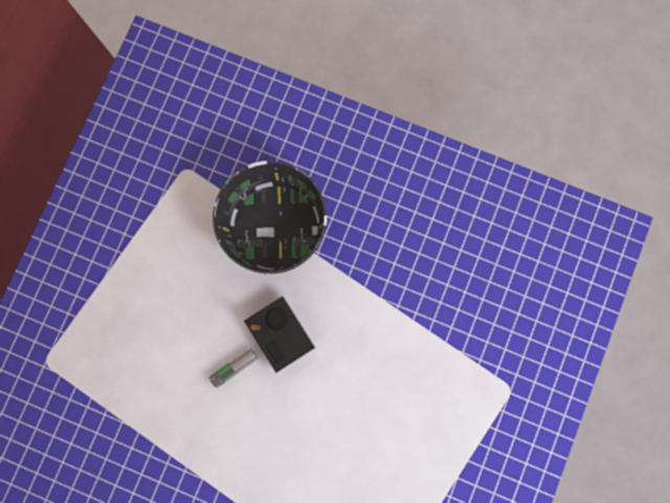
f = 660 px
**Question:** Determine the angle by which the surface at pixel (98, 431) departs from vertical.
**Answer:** Approx. 90 deg

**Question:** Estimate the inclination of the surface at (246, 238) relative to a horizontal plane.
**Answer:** Approx. 0 deg

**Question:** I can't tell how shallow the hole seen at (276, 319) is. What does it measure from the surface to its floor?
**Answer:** Approx. 2 cm

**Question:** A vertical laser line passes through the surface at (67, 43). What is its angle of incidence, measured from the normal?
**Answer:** Approx. 90 deg

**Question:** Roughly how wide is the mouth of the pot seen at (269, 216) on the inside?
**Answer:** Approx. 13 cm

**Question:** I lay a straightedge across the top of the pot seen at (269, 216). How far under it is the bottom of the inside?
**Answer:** Approx. 8 cm

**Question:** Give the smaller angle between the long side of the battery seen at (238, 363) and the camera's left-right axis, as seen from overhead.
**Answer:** Approx. 35 deg

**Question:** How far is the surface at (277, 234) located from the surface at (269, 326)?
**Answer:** Approx. 12 cm

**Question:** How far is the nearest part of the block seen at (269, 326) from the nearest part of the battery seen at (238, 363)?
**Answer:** Approx. 1 cm

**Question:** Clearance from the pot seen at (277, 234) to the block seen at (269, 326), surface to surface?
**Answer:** Approx. 3 cm

